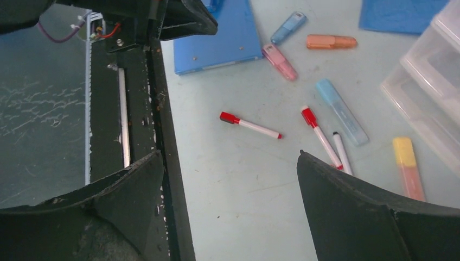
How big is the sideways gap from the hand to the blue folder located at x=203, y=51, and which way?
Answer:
Something like 0.051 metres left.
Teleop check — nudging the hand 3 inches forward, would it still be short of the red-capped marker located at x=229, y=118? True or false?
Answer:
True.
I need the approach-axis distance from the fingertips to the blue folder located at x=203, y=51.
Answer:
0.310 metres from the fingertips.
